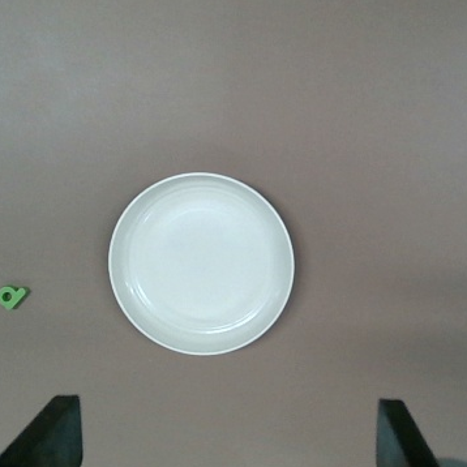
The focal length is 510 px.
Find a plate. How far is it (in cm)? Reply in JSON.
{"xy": [201, 264], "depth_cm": 55.9}
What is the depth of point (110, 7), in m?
0.527
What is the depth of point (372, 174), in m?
0.545
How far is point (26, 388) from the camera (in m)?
0.592
